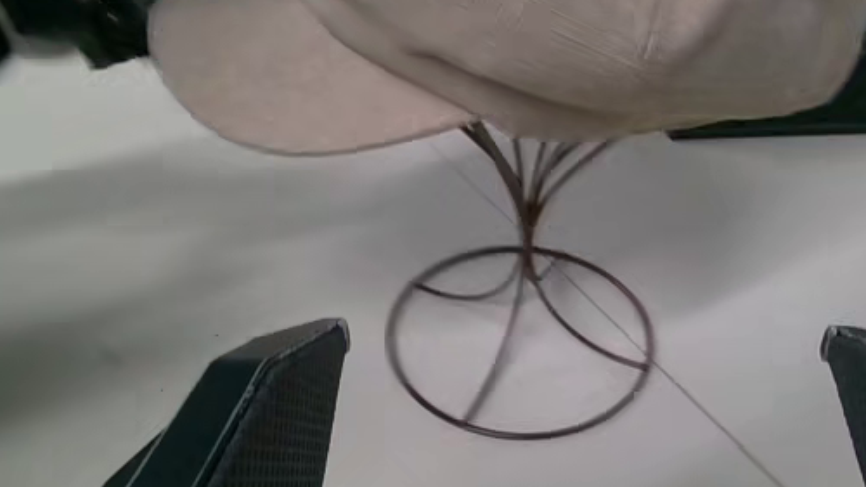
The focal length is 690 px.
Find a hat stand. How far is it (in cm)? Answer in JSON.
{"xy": [523, 278], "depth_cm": 42.1}
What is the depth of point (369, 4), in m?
0.19
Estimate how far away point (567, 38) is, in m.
0.17
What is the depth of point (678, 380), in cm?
36.5
